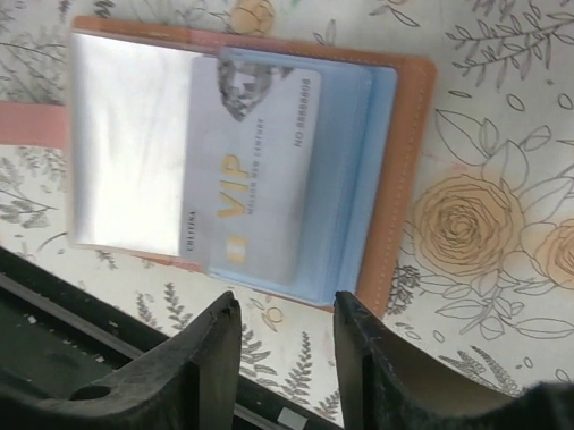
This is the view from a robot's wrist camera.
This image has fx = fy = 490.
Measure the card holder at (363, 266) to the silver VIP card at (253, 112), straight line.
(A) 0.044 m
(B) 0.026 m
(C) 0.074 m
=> C
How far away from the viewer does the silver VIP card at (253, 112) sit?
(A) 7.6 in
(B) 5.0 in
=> A
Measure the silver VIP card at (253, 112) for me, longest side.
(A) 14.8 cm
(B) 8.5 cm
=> B
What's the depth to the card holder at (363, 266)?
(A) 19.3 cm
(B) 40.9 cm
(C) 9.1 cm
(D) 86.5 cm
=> A
